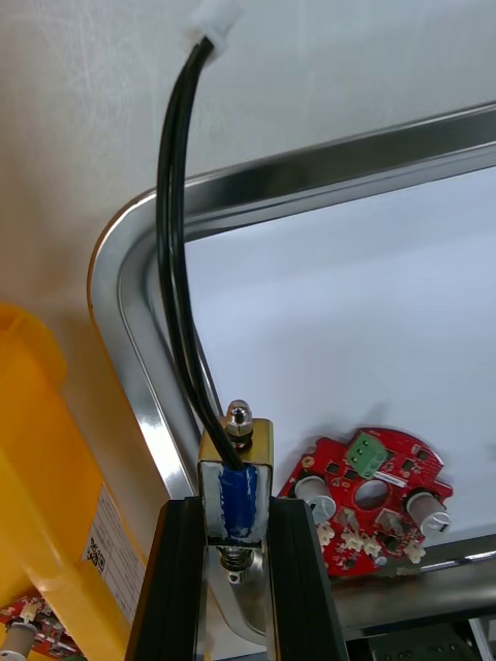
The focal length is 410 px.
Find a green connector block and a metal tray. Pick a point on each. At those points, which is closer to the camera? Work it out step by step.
Green connector block: at (366, 455), depth ≈ 18.7 cm
Metal tray: at (123, 287), depth ≈ 13.5 cm
Compare the depths: 13.5 < 18.7
Closer: metal tray
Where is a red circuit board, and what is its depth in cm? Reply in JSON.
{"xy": [330, 460], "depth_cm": 19.7}
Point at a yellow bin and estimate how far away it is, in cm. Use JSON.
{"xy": [52, 499], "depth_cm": 14.0}
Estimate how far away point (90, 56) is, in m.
0.13
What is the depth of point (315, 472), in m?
0.20
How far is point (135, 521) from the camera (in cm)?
21.9
